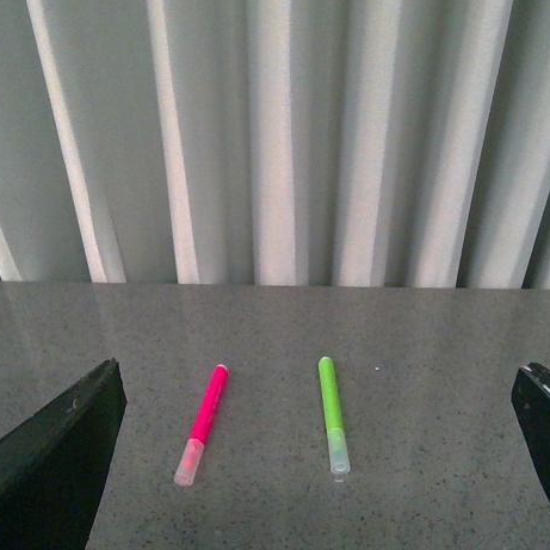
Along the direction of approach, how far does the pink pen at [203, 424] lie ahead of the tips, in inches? That'd be 8.8 in.
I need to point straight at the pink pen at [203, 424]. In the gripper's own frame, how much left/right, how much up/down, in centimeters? The gripper should go 7.0 cm to the left and 26.4 cm down.
